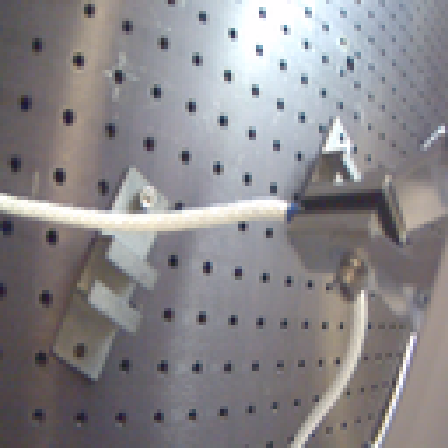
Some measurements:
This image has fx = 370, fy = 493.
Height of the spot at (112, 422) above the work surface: 0.00 m
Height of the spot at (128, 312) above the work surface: 0.03 m
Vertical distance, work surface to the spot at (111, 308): 0.03 m
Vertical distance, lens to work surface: 0.19 m
